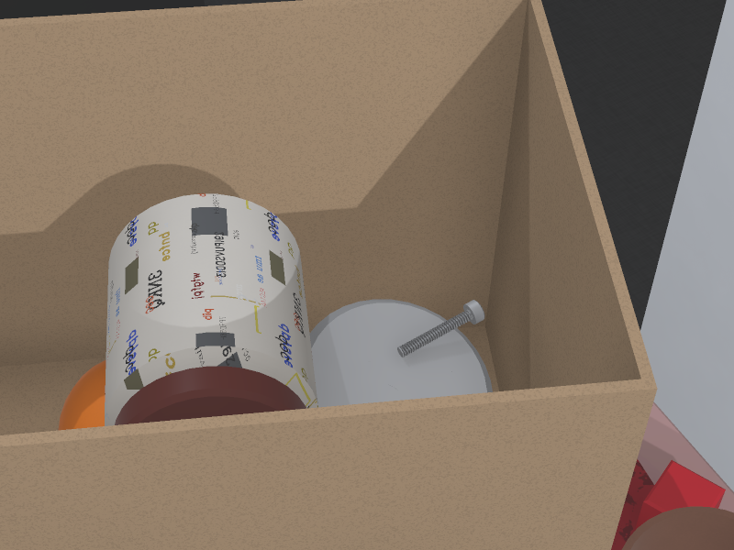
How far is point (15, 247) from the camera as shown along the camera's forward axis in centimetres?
68.0

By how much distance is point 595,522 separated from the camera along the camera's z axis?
1.771 ft

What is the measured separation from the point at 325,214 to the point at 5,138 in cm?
14.8

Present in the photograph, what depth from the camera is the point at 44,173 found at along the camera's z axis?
2.123 ft

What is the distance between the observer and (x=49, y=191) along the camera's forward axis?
25.81 inches

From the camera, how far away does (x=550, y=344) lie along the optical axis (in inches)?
24.20

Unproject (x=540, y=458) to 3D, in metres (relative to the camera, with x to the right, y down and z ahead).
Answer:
(0.058, 0.061, 0.502)

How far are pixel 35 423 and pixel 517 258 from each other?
0.808 ft

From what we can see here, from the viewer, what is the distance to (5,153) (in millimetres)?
635

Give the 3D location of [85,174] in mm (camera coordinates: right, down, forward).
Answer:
(-122, -43, 650)

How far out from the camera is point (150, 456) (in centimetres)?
47.3

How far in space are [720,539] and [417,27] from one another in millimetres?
244

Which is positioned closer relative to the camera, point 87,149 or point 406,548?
point 406,548

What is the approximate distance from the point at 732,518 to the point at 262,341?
0.209 m

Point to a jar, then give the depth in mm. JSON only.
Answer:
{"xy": [205, 314], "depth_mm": 551}

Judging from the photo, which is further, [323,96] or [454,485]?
[323,96]

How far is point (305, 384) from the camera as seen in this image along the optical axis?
1.825 feet

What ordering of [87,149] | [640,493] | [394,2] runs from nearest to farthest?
[394,2]
[87,149]
[640,493]
